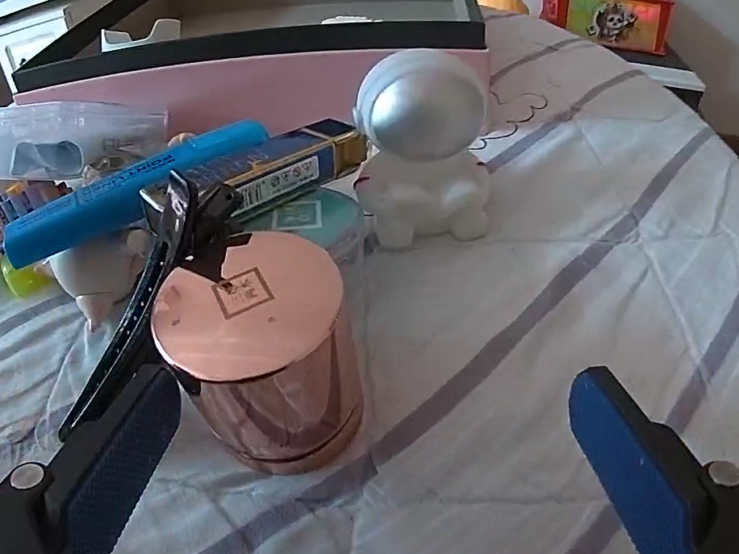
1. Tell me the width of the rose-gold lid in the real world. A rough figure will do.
approximately 4 cm
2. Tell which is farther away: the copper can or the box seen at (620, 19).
the box
